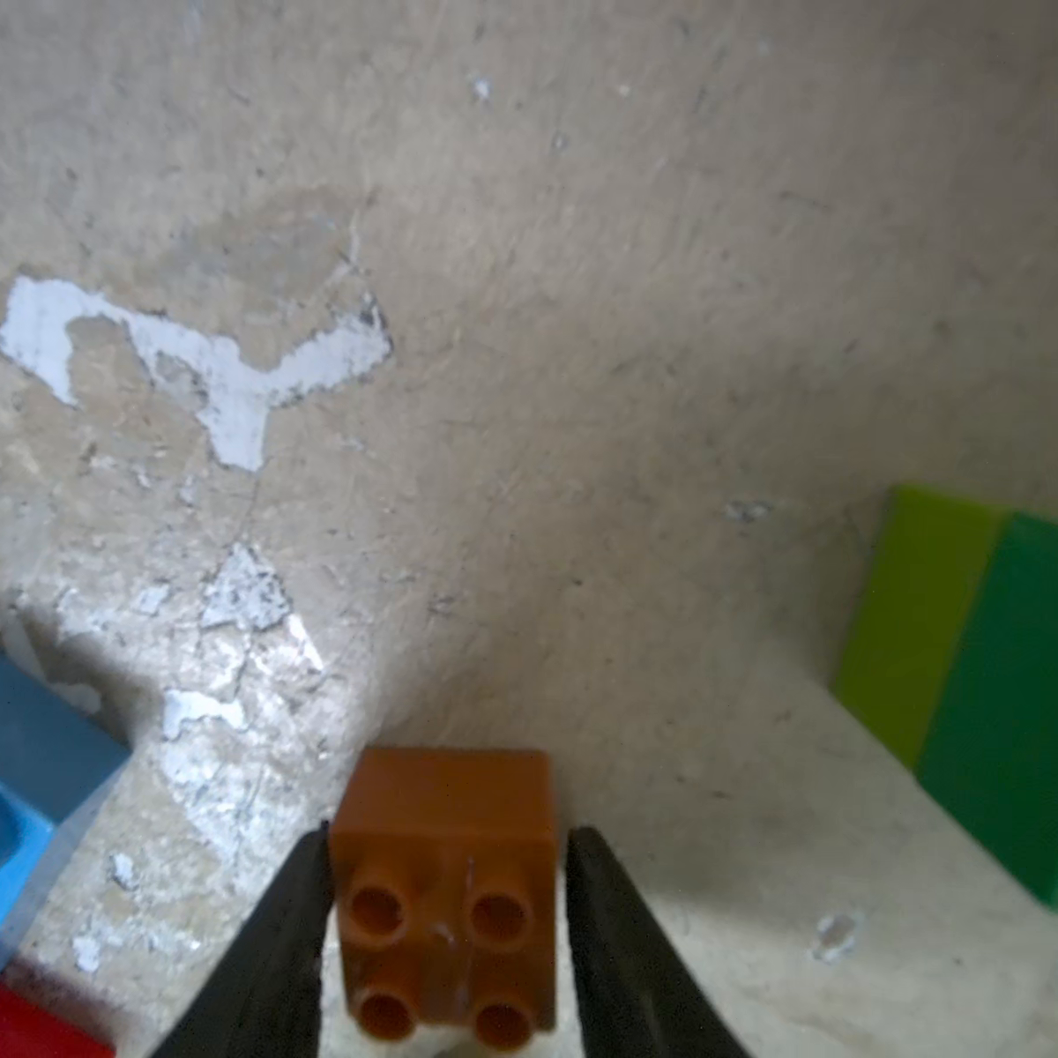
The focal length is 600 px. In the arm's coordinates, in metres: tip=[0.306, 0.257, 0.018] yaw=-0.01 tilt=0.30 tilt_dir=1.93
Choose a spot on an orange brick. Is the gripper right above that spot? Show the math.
Orange brick: pixel (444, 897)
Going straight down, the gripper lands at: (448, 866)
Offset right in the picture ≈ 0.001 m
Offset up in the picture ≈ 0.004 m
Picture right, in the arm's axes = (cos(yaw), sin(yaw)) = (cos(-0.01), sin(-0.01)) = (1.000, -0.010)
Picture up, in the arm's axes = (-sin(yaw), cos(yaw)) = (0.010, 1.000)
Move = offset right × picture right + offset up × picture up = 0.001 × (1.000, -0.010) + 0.004 × (0.010, 1.000) = (0.001, 0.004) m
New position = tip + move = (0.306, 0.257) + (0.001, 0.004) = (0.307, 0.261) m
Length of the move = √(0.001² + 0.004²) = 0.004 m
Lined up (within 0.02 m)? 0.004 < 0.02, so yes
